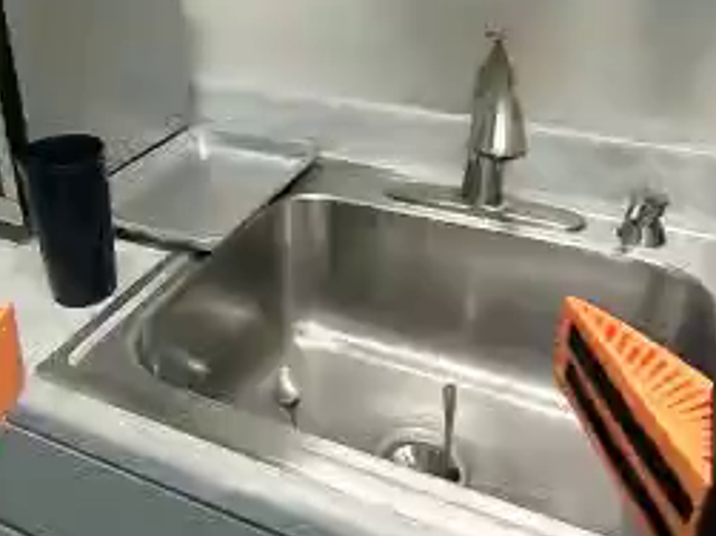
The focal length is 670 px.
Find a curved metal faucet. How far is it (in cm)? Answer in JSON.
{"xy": [492, 132], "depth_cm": 64.8}
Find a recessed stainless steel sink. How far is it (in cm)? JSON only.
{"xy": [261, 312], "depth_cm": 86.5}
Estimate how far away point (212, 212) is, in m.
0.840
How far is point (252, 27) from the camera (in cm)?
100.8
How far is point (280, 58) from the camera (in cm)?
100.8
